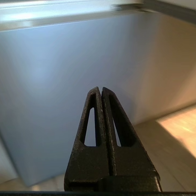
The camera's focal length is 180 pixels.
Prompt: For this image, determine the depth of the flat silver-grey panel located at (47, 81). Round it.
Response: ~57 cm.

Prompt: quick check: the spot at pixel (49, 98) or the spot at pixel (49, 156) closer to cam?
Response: The spot at pixel (49, 98).

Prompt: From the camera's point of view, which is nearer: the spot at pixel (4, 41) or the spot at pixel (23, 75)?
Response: The spot at pixel (4, 41).

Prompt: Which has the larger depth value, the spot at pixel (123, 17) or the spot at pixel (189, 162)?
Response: The spot at pixel (189, 162).

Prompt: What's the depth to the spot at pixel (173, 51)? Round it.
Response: ~90 cm.

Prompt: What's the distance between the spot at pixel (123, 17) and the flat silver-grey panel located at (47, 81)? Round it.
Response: ~32 cm.

